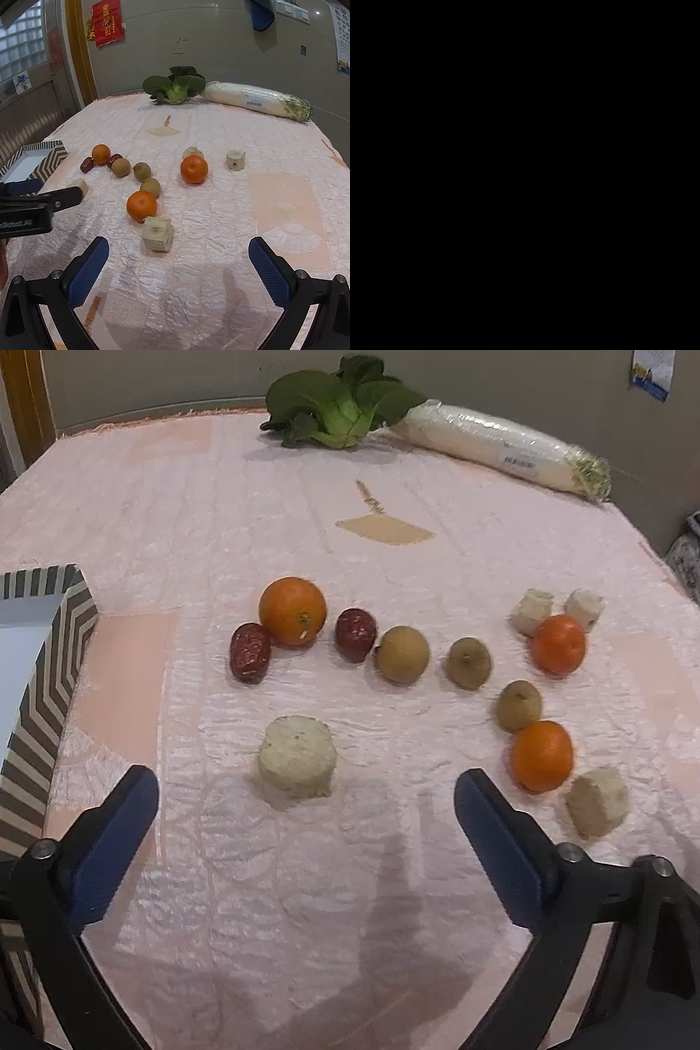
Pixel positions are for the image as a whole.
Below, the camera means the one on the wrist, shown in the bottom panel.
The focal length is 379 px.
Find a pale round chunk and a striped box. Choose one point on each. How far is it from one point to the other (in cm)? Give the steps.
Pale round chunk: pixel (298, 767), depth ≈ 13.7 cm
Striped box: pixel (40, 702), depth ≈ 13.2 cm
Offset in the image plane ≈ 11.2 cm
Depth offset = 13.7 - 13.2 = 0.5 cm
Straight-line distance = √(offset in the image plane² + depth offset²) = √(11.2² + 0.5²) = 11.2 cm
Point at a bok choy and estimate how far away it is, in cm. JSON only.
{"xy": [341, 404], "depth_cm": 32.4}
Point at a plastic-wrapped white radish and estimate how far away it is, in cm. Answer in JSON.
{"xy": [502, 444], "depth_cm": 33.8}
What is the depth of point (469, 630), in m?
0.208
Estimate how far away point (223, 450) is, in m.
0.349
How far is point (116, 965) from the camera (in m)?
0.097
